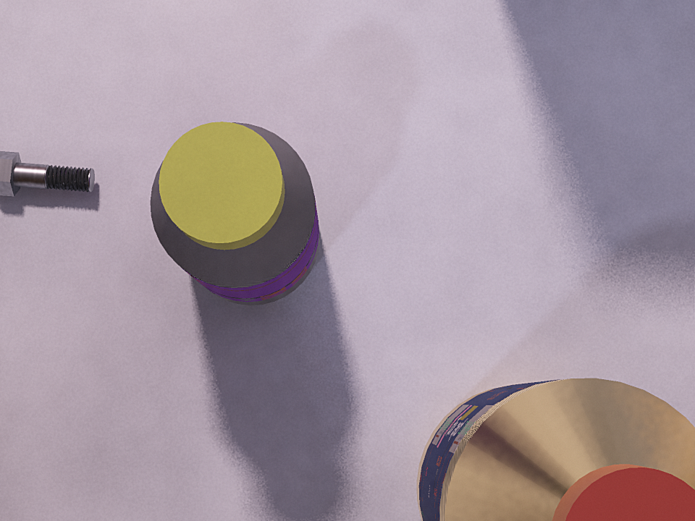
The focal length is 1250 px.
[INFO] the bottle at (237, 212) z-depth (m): 0.30
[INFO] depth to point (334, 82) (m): 0.41
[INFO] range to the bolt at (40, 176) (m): 0.40
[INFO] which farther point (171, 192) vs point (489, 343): point (489, 343)
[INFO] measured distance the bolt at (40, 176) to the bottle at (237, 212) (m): 0.12
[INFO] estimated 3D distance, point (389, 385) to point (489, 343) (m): 0.04
